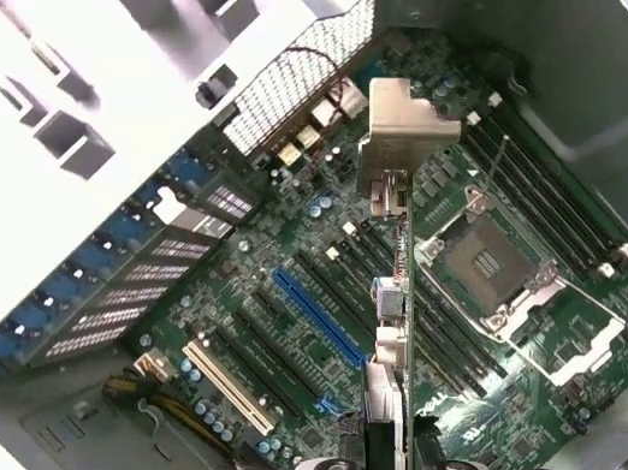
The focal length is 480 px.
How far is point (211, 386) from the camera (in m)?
0.34
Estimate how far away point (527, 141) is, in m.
0.34
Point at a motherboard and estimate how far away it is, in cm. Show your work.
Position in the image: (534, 329)
Edges: (263, 457), (559, 162)
Size in the image = √((559 - 263)² + (457 - 162)²) = 418 px
True size ≈ 30.5 cm
Distance = focal length × true size / size in the image = 480 × 30.5 / 418 = 35.0 cm
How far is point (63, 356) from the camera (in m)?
0.27
